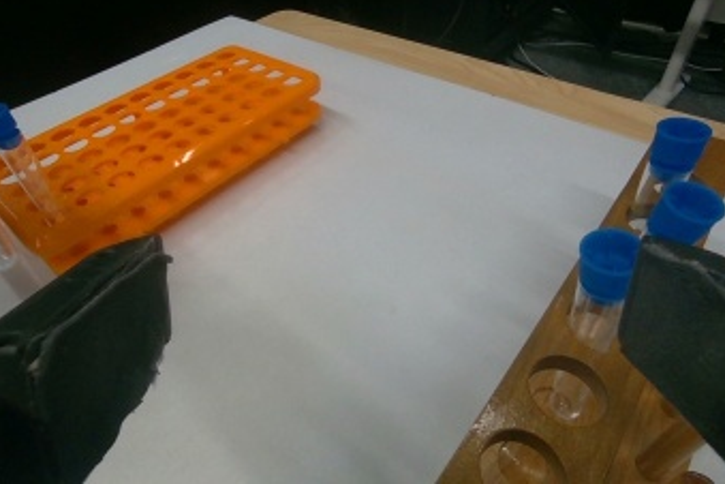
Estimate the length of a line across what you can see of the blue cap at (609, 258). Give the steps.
Real span ≈ 2.0 cm
Endpoints: (609, 228), (609, 300)
Span in the image = 300 - 228 = 72 px
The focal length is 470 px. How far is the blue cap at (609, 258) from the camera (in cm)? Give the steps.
Distance from the camera = focal length × real span / span in the image = 470 × 2.0 / 72 = 13.1 cm
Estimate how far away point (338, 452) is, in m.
0.213
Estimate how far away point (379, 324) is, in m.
0.262
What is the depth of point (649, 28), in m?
1.817
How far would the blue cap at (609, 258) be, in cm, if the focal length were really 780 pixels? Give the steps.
Distance from the camera = focal length × real span / span in the image = 780 × 2.0 / 72 = 21.7 cm
